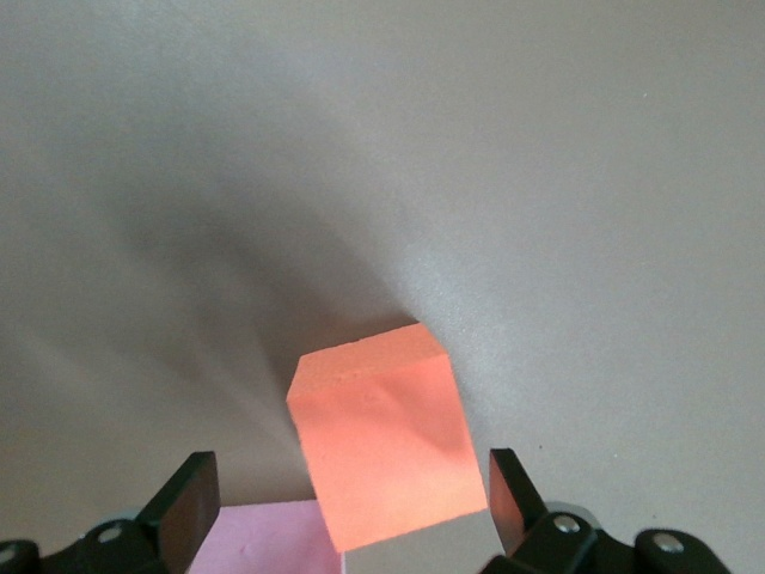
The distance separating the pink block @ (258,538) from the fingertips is 9cm.
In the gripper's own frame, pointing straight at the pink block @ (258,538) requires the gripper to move down.
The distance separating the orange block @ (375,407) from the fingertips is 2cm.
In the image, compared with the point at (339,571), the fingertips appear higher.
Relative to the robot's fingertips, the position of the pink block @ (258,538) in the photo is lower.
